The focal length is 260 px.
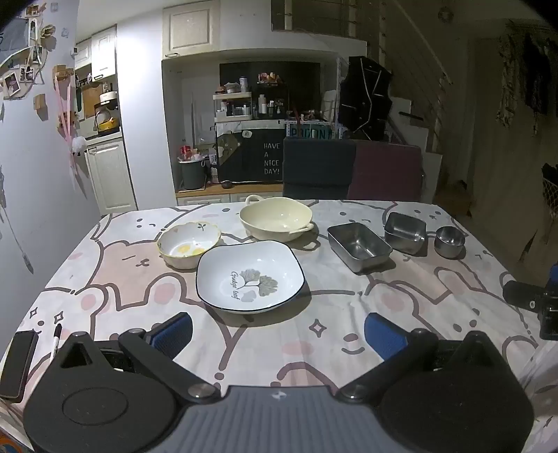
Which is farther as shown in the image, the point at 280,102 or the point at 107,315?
the point at 280,102

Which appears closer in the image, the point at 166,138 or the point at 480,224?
the point at 166,138

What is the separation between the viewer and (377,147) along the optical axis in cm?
188.3

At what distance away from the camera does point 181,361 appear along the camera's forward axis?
0.347 metres

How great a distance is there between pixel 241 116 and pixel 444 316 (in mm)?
2122

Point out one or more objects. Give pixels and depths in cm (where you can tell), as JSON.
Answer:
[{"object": "steel rectangular tray", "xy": [359, 246], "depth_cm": 60.2}, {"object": "phone", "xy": [17, 362]}, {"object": "marker", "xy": [56, 340]}, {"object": "cream two-handled bowl", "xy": [277, 218], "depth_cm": 69.7}, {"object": "table", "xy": [331, 331], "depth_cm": 39.9}, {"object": "small round steel bowl", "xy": [450, 240]}]

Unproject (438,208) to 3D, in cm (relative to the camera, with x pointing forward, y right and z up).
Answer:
(80.0, 57.2, 16.6)

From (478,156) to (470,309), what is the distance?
2991 millimetres

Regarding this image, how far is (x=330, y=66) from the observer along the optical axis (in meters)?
1.804

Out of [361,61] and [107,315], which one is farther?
[361,61]

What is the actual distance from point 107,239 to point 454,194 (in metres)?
3.240

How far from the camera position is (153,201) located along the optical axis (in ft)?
7.304

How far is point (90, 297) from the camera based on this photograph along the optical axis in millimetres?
442

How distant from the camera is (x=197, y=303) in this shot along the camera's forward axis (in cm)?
44.8

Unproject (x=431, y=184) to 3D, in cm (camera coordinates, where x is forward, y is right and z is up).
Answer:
(230.5, 158.0, 73.7)

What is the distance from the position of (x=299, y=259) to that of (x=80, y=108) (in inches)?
122.16

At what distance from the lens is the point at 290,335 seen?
39.4 cm

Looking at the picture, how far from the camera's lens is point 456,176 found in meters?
2.608
